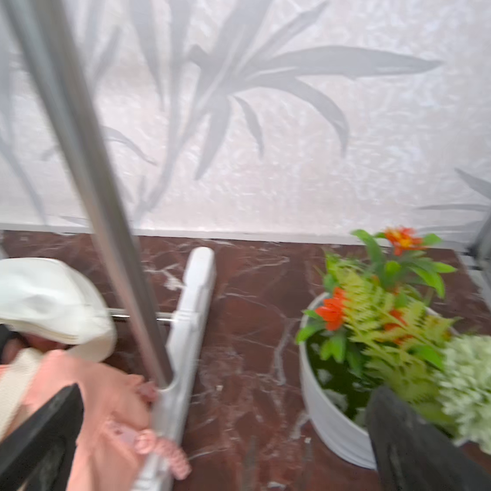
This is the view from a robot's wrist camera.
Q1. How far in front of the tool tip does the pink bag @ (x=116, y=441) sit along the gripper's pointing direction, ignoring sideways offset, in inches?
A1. Approx. 3 inches

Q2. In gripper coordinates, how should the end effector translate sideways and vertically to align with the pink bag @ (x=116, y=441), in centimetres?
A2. 8 centimetres left; 15 centimetres down

